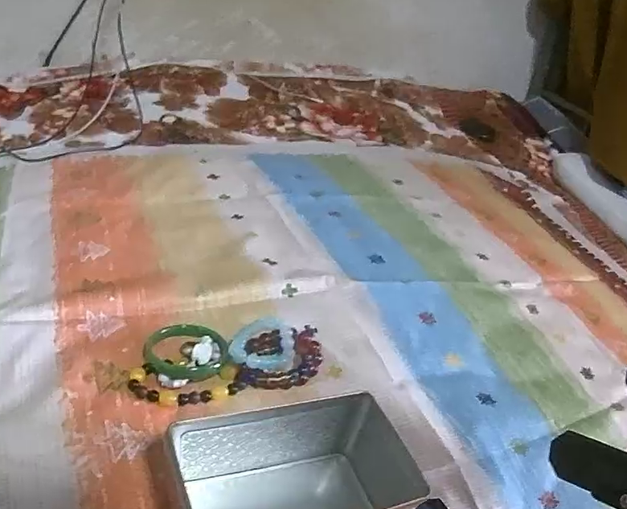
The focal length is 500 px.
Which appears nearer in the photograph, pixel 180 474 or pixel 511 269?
pixel 180 474

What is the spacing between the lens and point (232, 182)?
717 mm

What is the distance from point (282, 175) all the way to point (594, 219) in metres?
0.748

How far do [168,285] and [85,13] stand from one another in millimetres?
786

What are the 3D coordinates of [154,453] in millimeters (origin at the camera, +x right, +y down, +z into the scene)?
(-110, 139, 313)

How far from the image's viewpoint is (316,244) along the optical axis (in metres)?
0.608

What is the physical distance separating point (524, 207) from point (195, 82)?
2.360ft

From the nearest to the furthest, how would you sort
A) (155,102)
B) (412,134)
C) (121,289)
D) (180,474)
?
(180,474)
(121,289)
(155,102)
(412,134)

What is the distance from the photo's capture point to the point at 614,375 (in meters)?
0.535

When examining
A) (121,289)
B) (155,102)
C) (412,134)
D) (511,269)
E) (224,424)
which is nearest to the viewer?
(224,424)

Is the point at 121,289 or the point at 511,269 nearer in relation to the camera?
the point at 121,289

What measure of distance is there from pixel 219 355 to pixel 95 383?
10.8 centimetres

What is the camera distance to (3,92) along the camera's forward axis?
2.834 ft

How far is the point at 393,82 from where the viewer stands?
1.256 metres

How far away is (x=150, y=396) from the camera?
35.5 cm

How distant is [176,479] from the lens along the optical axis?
23.8cm

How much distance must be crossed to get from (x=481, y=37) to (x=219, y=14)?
0.742m

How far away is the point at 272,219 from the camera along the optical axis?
2.093 ft

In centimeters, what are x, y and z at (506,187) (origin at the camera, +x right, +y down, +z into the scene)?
(41.7, -15.8, 101.0)

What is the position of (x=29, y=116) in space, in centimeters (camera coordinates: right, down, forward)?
(-51.5, -29.3, 81.0)

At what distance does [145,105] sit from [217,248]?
50.8 centimetres

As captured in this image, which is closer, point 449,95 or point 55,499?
point 55,499

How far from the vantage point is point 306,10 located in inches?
43.35
